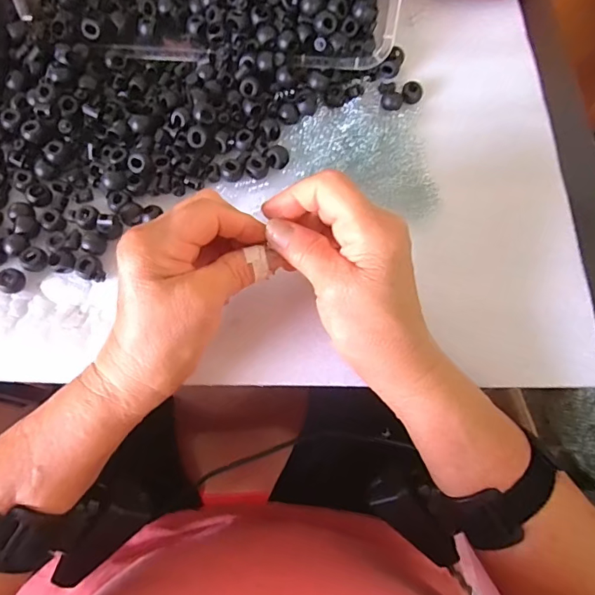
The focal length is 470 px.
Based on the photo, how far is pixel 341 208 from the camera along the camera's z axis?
0.249m

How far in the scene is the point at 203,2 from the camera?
387 mm

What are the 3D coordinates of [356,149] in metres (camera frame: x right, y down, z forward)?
(0.045, -0.114, 0.359)

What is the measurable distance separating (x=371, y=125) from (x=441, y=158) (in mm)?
64

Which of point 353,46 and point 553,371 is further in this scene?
point 353,46

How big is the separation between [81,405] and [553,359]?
0.294 metres

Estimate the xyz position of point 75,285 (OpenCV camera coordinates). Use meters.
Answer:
(-0.161, -0.009, 0.338)

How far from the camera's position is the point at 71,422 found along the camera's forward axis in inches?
9.86

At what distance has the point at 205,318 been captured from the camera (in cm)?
25.7

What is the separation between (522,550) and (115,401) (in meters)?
0.244

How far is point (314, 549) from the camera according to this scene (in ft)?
1.143

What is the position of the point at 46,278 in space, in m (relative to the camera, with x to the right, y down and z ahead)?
(-0.182, -0.014, 0.338)

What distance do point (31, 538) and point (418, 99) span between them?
0.404m

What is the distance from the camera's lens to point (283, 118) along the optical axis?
37.4 centimetres

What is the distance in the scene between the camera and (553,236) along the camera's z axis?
0.333m

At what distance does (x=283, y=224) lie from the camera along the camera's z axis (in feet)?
0.916

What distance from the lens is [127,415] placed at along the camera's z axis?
259 mm

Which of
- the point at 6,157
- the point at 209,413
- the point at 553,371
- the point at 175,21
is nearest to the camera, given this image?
the point at 553,371

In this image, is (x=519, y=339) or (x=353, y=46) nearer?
(x=519, y=339)

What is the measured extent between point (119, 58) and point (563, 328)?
396 millimetres

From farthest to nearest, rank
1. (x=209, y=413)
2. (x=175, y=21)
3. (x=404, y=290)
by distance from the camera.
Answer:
(x=209, y=413)
(x=175, y=21)
(x=404, y=290)

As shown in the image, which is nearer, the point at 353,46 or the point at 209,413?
the point at 353,46

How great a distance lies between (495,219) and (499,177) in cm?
3.6
